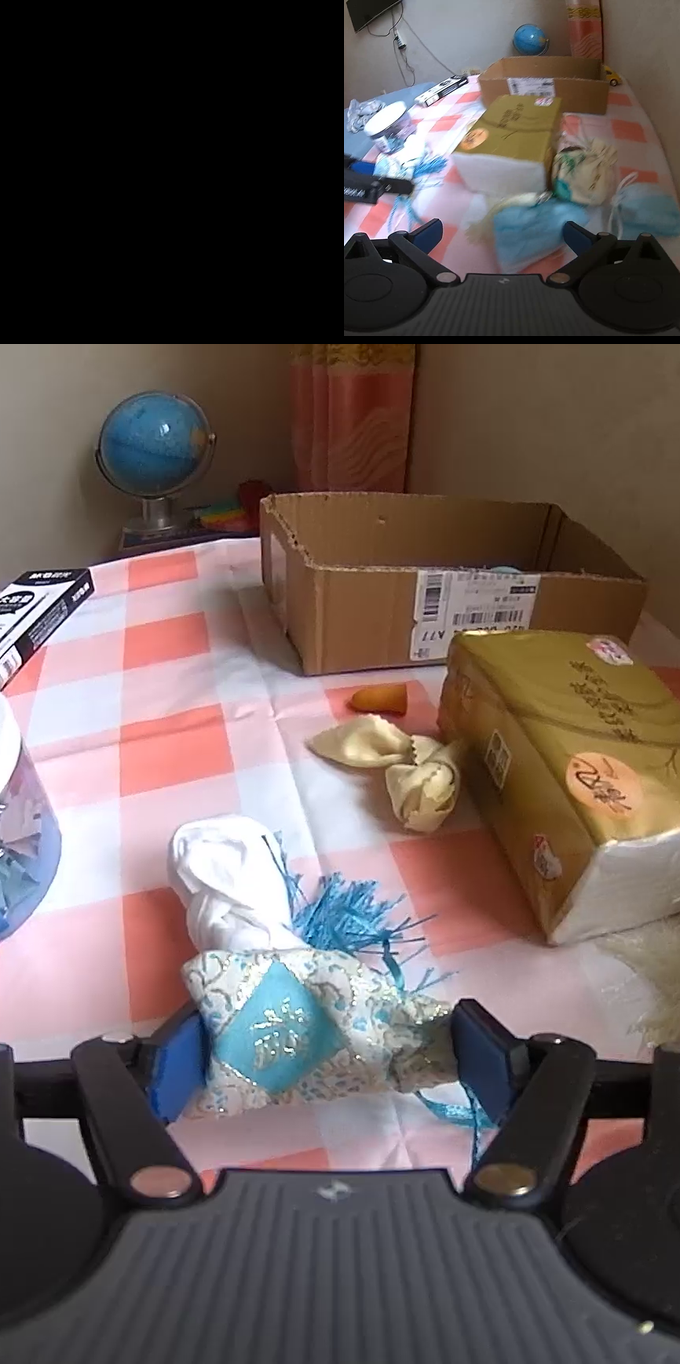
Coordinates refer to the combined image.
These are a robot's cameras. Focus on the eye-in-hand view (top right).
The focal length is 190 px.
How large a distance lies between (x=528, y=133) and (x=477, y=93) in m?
0.307

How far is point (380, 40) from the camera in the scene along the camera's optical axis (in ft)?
3.787

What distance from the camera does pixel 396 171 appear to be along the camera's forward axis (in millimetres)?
205

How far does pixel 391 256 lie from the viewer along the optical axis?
7.2 centimetres

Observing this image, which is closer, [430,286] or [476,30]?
[430,286]

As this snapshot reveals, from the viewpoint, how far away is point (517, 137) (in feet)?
0.612

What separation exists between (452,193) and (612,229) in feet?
0.607

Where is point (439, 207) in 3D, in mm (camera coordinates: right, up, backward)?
(-87, -47, -218)

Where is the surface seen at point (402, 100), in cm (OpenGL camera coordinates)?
(-52.7, 33.5, -78.8)

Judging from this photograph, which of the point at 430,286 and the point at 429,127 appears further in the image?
the point at 429,127

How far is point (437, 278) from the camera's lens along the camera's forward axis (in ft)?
0.170

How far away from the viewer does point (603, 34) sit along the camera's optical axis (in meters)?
0.618

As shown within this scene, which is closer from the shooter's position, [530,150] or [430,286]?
[430,286]

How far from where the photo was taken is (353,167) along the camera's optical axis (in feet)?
0.625

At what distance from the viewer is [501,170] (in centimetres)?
18.0

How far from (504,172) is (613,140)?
175mm

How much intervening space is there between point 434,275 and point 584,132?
27.2 cm
